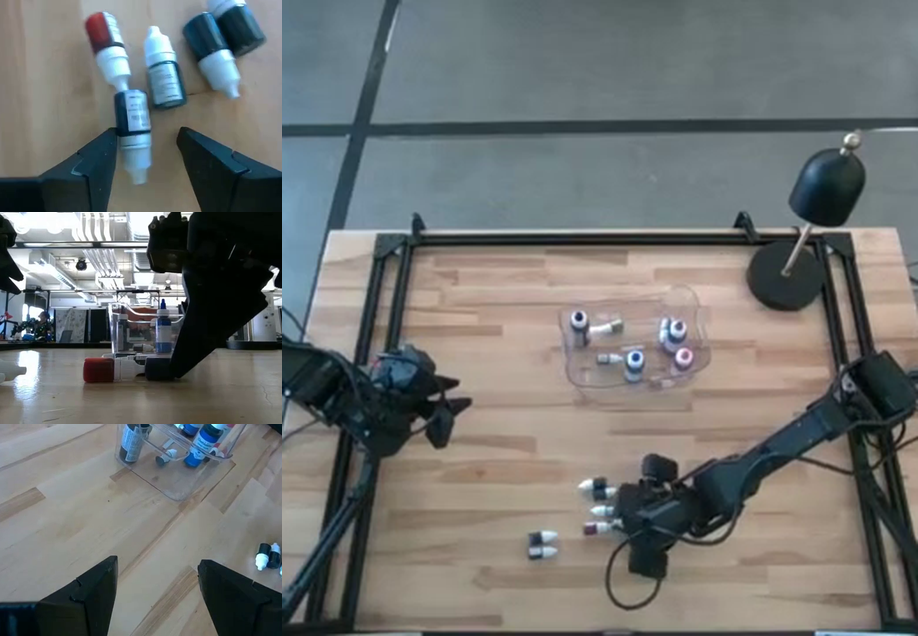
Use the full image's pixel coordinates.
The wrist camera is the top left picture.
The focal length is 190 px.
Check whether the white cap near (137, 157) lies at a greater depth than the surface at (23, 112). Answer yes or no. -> No
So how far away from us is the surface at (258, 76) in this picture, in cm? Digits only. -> 11
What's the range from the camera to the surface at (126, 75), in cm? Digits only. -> 10
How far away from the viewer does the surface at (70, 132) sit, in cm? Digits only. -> 11
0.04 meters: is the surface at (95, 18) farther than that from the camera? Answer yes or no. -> Yes
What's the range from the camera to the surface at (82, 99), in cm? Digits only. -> 12
